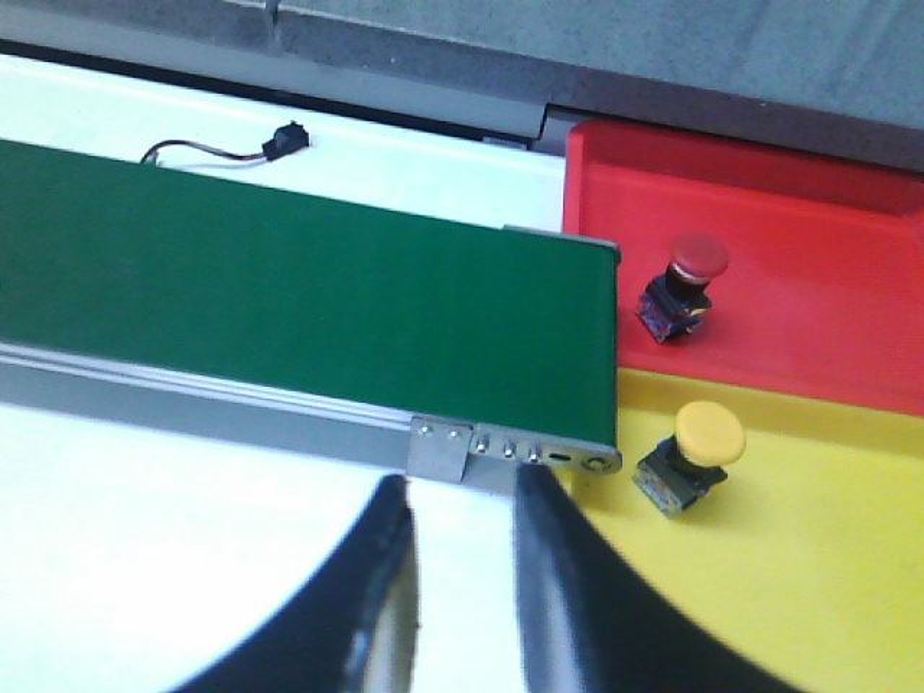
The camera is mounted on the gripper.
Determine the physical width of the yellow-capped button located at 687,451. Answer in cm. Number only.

3.7

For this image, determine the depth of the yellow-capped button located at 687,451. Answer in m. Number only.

0.375

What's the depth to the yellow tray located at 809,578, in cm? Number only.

41.3

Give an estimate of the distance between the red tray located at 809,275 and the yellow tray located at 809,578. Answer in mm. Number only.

249

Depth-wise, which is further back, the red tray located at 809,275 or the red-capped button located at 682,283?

red tray

